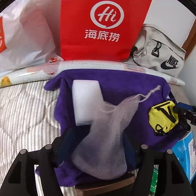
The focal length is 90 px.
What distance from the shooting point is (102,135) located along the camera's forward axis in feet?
0.39

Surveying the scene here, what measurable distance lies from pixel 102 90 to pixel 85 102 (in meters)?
0.07

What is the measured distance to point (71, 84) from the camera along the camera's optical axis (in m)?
0.17

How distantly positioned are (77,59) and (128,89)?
0.582 ft

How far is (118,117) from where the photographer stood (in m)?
0.13

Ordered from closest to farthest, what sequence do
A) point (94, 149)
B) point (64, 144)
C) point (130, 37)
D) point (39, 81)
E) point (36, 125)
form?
point (64, 144), point (94, 149), point (36, 125), point (39, 81), point (130, 37)

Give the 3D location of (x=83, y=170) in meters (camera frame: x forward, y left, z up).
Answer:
(0.088, 0.017, -0.090)

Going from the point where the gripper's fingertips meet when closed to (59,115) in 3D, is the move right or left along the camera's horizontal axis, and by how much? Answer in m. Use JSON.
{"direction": "left", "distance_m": 0.058}

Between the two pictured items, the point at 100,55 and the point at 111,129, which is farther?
the point at 100,55

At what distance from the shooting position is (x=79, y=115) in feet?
0.45

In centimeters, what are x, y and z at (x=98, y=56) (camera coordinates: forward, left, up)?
(26.9, -0.2, 13.0)

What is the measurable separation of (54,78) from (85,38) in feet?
0.46

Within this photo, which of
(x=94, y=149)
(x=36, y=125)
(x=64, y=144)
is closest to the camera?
(x=64, y=144)

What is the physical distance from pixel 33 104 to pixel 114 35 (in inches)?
10.62

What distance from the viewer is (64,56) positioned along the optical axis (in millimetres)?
250

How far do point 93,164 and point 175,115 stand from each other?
23.9 centimetres

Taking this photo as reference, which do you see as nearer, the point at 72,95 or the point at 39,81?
the point at 72,95

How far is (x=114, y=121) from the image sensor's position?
12.9 centimetres

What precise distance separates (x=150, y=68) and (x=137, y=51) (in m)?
0.08

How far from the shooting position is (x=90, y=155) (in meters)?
0.10

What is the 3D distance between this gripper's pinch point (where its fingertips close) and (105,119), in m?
0.02

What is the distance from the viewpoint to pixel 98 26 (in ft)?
0.61

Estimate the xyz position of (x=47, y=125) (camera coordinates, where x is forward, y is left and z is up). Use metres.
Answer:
(0.152, 0.095, -0.050)

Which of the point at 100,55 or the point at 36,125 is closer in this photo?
the point at 36,125

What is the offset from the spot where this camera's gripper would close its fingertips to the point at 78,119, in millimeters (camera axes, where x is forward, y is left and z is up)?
(6, 27, 13)

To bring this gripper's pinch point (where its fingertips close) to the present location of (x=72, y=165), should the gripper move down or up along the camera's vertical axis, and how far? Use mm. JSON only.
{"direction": "down", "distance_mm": 40}

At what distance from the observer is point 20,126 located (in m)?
0.13
